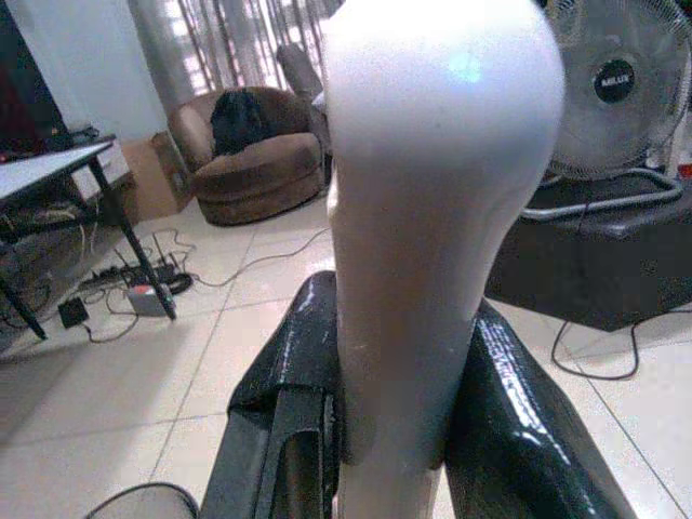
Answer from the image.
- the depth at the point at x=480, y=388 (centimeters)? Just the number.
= 6.4
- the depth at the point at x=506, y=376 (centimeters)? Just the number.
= 6.3
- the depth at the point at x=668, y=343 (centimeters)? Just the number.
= 104.7
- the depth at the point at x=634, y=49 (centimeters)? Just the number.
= 95.9
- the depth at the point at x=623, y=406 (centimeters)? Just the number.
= 93.3
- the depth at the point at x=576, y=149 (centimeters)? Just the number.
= 102.4
